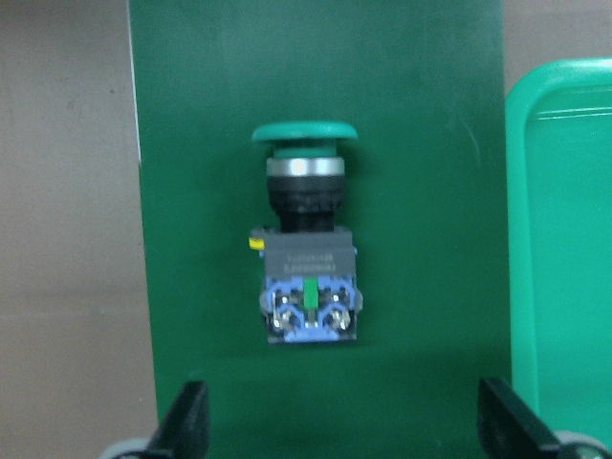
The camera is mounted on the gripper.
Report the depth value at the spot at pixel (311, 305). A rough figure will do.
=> I'd say 6 in.
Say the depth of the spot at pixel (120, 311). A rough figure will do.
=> I'd say 10 in.
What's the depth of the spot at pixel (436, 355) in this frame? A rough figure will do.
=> Approximately 7 in.
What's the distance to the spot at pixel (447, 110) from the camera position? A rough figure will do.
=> 7 in from the camera.
